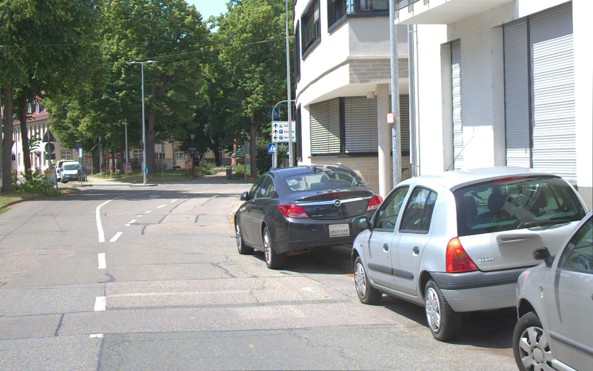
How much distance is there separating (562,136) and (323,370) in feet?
25.0

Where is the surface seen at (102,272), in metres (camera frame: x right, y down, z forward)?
(-2.87, 1.35, 15.79)

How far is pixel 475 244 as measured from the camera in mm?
8905

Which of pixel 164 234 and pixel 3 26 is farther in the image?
pixel 3 26

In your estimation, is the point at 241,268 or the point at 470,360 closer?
the point at 470,360

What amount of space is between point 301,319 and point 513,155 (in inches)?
262

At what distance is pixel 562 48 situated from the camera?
14462 millimetres

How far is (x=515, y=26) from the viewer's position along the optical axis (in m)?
15.7

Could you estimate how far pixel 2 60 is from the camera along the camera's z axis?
4932cm

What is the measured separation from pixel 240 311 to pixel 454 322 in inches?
129

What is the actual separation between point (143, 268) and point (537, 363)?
32.7 ft

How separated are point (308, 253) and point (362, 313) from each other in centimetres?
405

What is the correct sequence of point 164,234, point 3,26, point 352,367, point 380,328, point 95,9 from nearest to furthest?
point 352,367 < point 380,328 < point 164,234 < point 3,26 < point 95,9

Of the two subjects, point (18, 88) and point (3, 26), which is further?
point (18, 88)

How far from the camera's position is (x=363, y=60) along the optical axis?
84.5 ft

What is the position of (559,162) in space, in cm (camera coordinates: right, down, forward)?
(369, -27, 1471)

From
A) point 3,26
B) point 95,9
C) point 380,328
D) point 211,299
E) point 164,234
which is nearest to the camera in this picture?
point 380,328

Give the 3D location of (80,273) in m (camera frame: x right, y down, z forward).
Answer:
(-3.21, 1.36, 15.84)

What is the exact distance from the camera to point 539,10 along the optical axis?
14.8 metres

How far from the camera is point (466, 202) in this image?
894 cm

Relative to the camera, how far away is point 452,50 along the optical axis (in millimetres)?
18736

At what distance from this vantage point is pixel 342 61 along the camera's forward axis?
28363 mm

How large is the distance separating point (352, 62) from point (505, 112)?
33.5 ft
